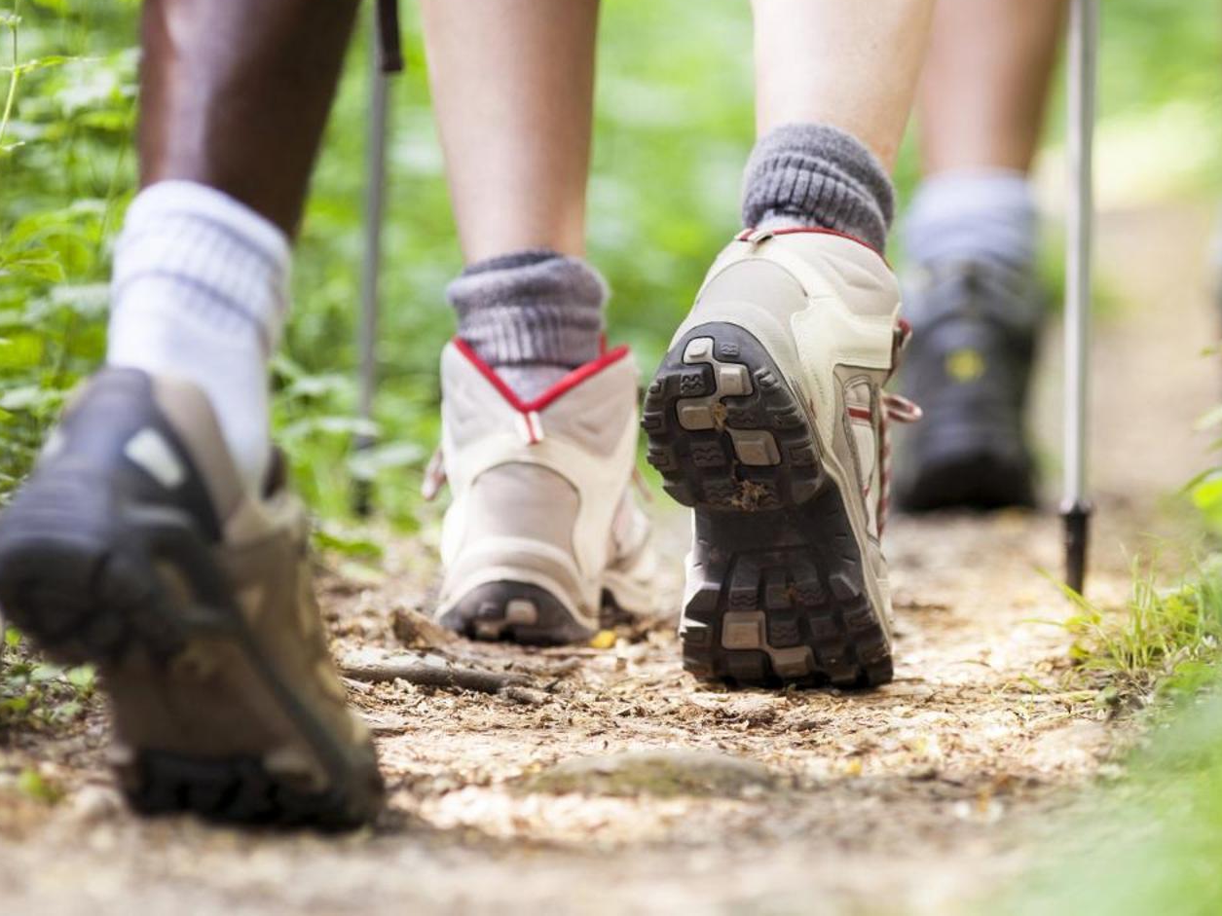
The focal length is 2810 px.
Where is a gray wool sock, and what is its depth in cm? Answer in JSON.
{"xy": [530, 315], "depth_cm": 153.8}
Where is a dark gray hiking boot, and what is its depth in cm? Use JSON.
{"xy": [183, 611], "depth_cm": 101.6}
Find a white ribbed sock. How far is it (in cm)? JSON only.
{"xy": [204, 306], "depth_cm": 106.1}
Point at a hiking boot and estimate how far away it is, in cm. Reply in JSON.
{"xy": [781, 458], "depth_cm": 128.8}
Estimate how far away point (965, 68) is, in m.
2.196
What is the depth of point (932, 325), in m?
2.173
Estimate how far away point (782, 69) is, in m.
1.381
